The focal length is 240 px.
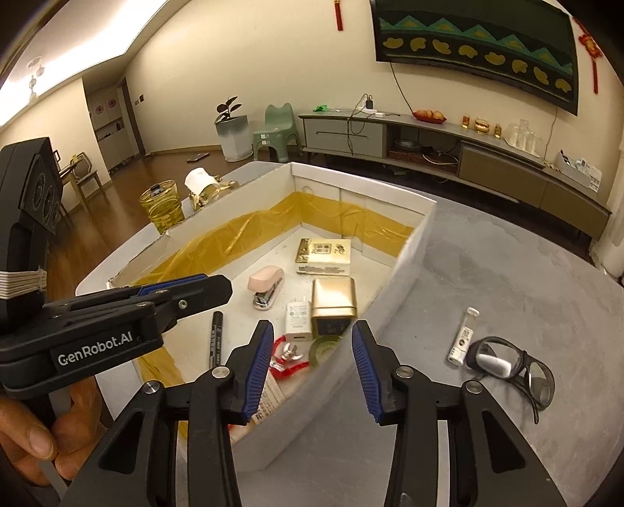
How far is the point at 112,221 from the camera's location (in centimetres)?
175.3

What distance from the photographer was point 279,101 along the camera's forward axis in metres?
1.799

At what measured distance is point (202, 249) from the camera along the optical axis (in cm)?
28.3

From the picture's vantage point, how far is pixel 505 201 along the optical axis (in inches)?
46.99

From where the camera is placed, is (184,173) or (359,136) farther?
(184,173)

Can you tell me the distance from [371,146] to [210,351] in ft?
4.936

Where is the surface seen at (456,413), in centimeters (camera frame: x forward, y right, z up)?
(6.0, 5.0, -5.1)

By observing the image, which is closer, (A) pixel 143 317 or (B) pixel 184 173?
(A) pixel 143 317

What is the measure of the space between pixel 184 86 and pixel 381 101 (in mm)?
2619

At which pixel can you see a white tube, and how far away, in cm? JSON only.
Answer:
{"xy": [462, 337], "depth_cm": 22.6}

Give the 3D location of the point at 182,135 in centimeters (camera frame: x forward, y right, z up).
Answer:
(286.0, -194.3, 193.6)

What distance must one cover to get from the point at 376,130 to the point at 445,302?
1359 mm

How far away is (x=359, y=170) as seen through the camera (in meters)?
1.671

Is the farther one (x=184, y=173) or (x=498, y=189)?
(x=184, y=173)

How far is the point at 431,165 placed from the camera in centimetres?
126.7

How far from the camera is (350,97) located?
1492 millimetres

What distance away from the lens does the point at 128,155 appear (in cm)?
371.9

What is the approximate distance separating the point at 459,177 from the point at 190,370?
1.504 meters
